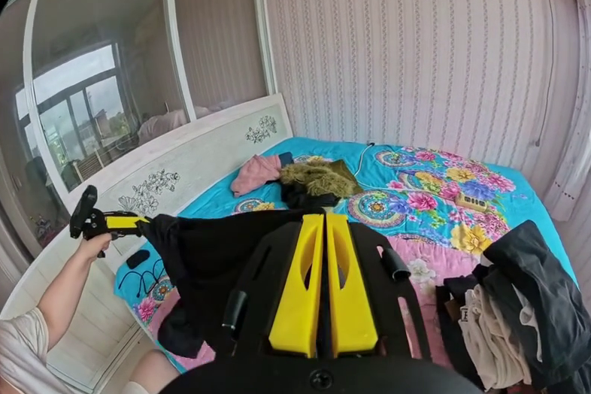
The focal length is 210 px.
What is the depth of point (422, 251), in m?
0.919
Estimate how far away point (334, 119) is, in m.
2.047
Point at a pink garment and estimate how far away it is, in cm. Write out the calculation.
Location: (258, 171)
Edges: (230, 184), (280, 160)
Apparent size = sqrt((280 - 230)^2 + (184 - 160)^2) = 55 px
Real size: about 41.8 cm
Distance from the camera = focal length * real size / apparent size = 210 * 41.8 / 55 = 159.6 cm
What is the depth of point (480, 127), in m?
1.439
